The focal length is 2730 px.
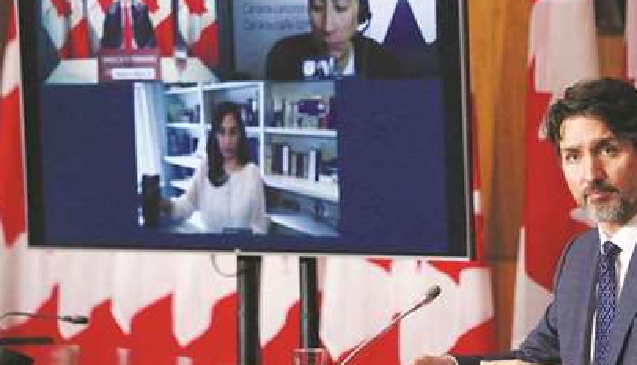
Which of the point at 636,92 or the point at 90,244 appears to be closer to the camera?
the point at 636,92

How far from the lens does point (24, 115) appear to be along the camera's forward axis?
26.4ft

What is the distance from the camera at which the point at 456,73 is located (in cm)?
680

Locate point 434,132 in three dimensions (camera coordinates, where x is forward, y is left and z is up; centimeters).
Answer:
(688, -29, 12)

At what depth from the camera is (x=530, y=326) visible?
7354mm

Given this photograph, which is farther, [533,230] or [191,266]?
[191,266]

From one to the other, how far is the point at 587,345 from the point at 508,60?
2.81 m

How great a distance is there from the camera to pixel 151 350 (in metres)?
9.63

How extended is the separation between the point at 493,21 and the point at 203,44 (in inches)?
42.2

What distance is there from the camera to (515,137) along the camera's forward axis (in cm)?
809

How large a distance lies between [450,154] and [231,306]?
2.51 metres

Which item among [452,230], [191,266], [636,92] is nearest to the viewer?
[636,92]

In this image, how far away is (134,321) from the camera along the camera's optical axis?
9.80 m

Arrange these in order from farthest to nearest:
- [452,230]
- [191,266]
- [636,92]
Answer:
[191,266], [452,230], [636,92]

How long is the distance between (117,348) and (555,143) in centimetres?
391

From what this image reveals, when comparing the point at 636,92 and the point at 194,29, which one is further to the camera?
the point at 194,29

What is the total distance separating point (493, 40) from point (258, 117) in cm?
112

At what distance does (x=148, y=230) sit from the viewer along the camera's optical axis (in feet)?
25.5

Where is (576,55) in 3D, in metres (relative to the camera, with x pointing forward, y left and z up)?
(7.28, -0.69, 0.34)

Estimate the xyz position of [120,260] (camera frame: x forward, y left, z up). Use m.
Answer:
(9.87, 0.72, -0.28)

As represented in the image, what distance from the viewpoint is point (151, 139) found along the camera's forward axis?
7661 millimetres

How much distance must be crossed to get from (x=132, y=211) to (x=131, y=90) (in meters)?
0.35

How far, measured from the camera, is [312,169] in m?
7.16
